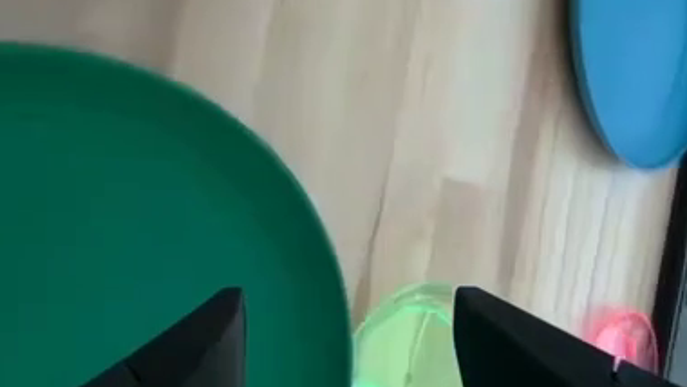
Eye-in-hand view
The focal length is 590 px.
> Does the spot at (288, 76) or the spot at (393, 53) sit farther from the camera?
The spot at (393, 53).
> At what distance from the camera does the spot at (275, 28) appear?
Approximately 26.5 cm.
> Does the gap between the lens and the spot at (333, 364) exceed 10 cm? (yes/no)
Yes.
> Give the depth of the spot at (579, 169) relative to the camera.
Approximately 45.9 cm.
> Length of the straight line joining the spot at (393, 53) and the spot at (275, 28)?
Approximately 7.6 cm.
